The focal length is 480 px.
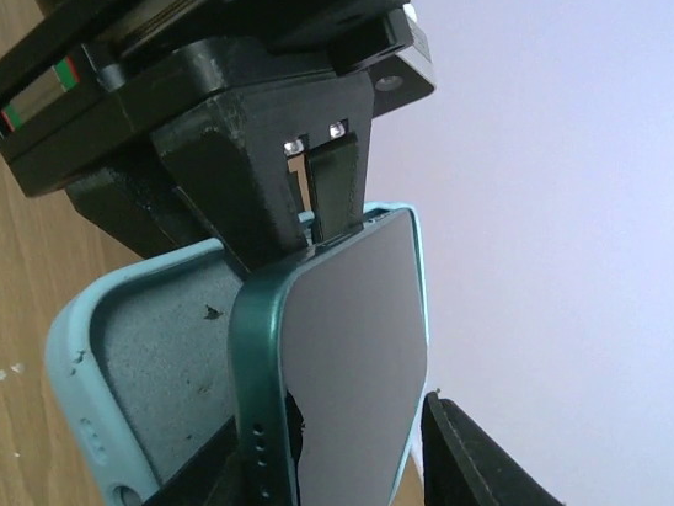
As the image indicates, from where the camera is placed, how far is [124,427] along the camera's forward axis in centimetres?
7.6

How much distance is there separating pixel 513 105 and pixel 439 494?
1.670 feet

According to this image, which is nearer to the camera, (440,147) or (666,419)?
(666,419)

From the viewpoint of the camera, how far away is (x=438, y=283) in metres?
0.554

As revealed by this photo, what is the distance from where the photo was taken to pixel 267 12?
91mm

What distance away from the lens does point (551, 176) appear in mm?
484

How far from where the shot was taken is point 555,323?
0.482 metres

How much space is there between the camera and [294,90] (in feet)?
0.332

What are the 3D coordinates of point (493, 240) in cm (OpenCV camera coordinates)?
(17.0, -1.3, 51.8)

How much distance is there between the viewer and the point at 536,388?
1.616 feet

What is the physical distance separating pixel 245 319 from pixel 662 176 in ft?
1.587

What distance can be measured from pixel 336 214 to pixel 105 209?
58 millimetres

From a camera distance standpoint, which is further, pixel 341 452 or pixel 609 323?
pixel 609 323

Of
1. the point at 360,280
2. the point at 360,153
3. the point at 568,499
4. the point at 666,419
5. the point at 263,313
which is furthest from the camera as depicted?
the point at 568,499

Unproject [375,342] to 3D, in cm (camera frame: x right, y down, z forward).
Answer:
(1.0, 2.2, 11.9)

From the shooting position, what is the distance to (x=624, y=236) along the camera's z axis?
0.447 metres

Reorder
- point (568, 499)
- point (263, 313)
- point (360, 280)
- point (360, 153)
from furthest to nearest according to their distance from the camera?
point (568, 499), point (360, 153), point (360, 280), point (263, 313)

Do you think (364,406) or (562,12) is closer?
(364,406)

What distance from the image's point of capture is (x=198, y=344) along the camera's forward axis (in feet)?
0.321

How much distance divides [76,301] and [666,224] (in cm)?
49.1

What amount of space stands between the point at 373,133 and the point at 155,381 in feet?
1.796

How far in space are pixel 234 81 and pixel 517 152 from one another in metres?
0.472

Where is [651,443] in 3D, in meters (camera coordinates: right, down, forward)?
(0.293, 0.178, 0.435)
